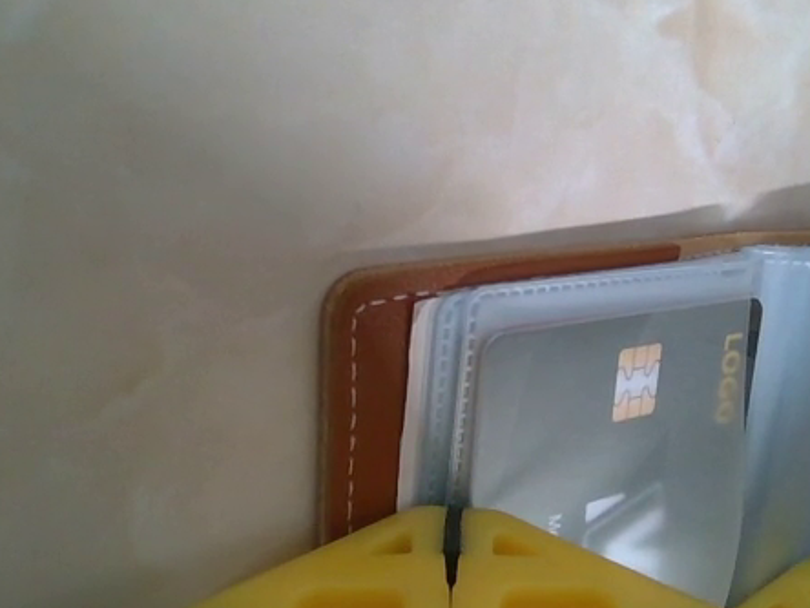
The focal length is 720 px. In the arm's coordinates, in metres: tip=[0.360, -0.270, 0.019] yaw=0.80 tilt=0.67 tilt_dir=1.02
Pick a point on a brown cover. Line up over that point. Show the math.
Brown cover: pixel (367, 318)
Spot straight below the gripper: (423, 521)
Gap right in the image ~ -0.009 m
Gap up in the image ~ 0.033 m
Image right, in the arm's axes = (cos(yaw), sin(yaw)) = (cos(0.80), sin(0.80)) = (0.697, 0.717)
Image up, in the arm's axes = (-sin(yaw), cos(yaw)) = (-0.717, 0.697)
Move = gap right * image right + gap up * image up = -0.009 * (0.697, 0.717) + 0.033 * (-0.717, 0.697) = (-0.030, 0.017) m
New position = tip + move = (0.360, -0.270) + (-0.030, 0.017) = (0.330, -0.253) m
Distance to move = sqrt((-0.030)**2 + 0.017**2) = 0.034 m
Already lined up (within 0.02 m)? 0.034 >= 0.02, so no
